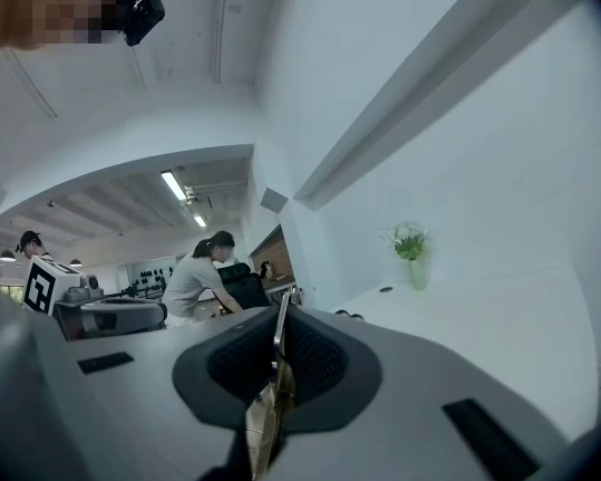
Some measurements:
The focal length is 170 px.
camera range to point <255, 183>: 1672 millimetres.
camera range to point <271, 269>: 3264 millimetres.
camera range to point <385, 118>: 607 millimetres.
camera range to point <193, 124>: 1238 millimetres.
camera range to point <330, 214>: 1225 millimetres.
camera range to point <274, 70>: 1031 millimetres.
